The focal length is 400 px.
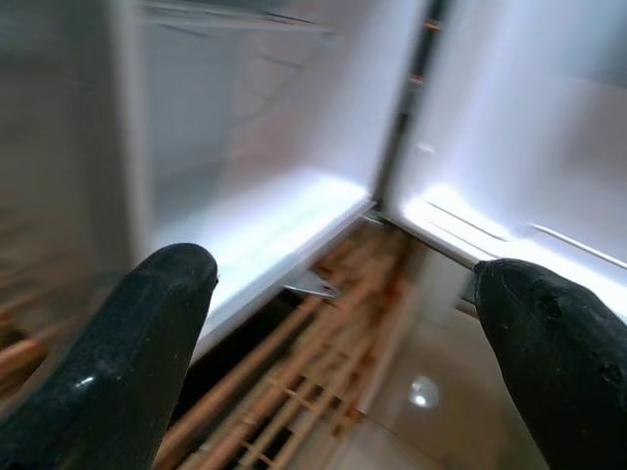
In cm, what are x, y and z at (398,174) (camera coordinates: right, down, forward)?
(10.2, -6.9, 48.7)

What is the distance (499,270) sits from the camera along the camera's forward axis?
0.088 m

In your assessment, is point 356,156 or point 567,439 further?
point 356,156

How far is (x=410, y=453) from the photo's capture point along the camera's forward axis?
0.852 m

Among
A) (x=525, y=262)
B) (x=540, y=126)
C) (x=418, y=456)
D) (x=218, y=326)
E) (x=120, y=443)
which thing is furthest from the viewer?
(x=418, y=456)

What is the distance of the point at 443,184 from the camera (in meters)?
0.482

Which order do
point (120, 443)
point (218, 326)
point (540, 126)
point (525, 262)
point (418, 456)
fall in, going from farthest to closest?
point (418, 456) > point (540, 126) > point (218, 326) > point (525, 262) > point (120, 443)

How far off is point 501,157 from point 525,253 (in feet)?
0.352

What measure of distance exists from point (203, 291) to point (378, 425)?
0.914m

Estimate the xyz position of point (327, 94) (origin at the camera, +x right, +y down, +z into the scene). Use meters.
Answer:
(0.013, -0.152, 0.440)

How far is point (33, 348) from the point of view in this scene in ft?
0.836

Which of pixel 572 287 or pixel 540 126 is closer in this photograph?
pixel 572 287

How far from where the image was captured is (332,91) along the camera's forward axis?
17.28 inches

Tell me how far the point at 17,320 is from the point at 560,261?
47.8cm

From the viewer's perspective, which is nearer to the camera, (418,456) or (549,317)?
(549,317)

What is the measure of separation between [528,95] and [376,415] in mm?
747

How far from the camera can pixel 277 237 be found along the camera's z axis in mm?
416

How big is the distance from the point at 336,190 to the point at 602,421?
0.432m

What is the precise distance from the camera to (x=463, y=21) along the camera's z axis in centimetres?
38.8

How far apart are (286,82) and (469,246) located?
27.3 cm

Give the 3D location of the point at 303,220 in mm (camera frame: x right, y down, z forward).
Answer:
(-14, -12, 449)

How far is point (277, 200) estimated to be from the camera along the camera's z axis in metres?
0.455

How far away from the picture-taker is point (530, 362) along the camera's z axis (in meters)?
0.078
